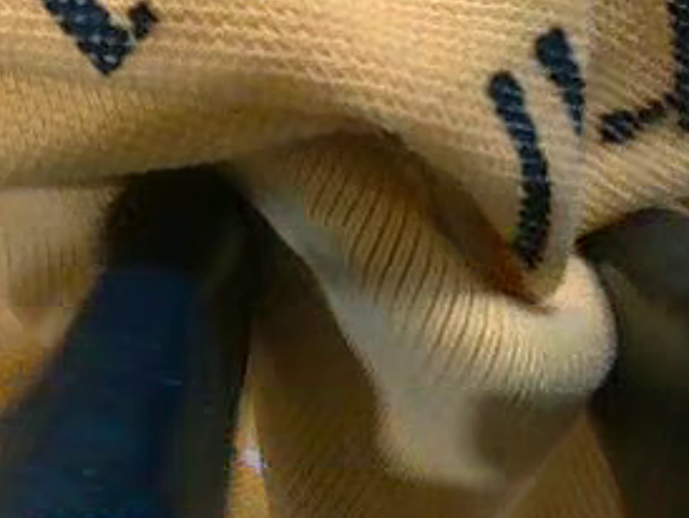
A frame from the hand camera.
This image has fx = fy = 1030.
The range from the camera to the yellow fabric at column 396, row 338 is 80 millimetres.
From the camera's viewpoint, the closer of the surface at column 446, row 461 and the surface at column 325, row 114 is the surface at column 325, row 114.
The distance from the camera to the surface at column 159, row 396 is 62 millimetres.
From the lens, the surface at column 456, row 461 is about 92 millimetres away.
By my estimate, the surface at column 197, row 54 is 63 millimetres from the camera.
